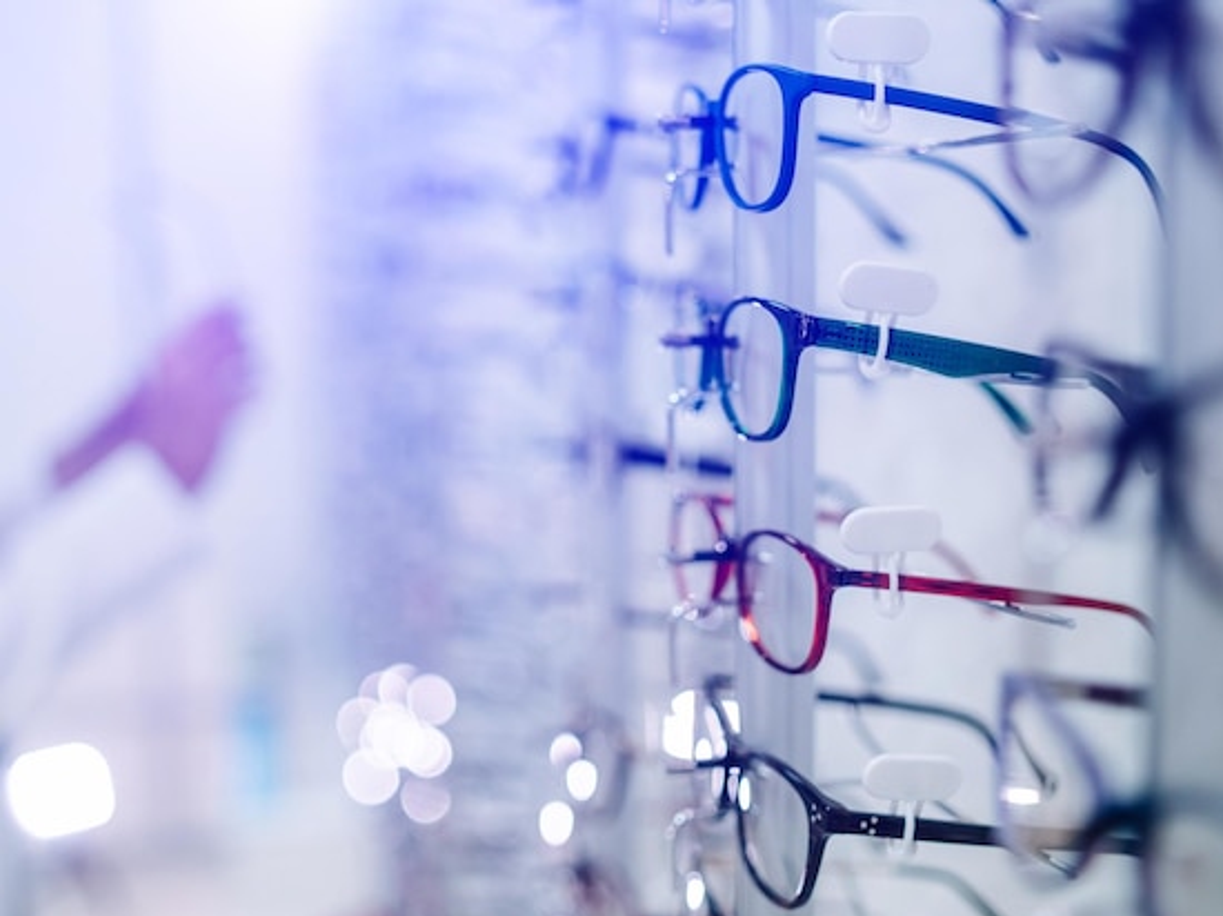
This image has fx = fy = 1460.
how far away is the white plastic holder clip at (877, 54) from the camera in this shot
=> 401 millimeters
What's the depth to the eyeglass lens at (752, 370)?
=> 431 millimeters
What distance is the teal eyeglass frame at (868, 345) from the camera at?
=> 409 millimeters
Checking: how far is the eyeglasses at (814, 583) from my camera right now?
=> 422 millimeters
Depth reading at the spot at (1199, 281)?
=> 428 millimeters
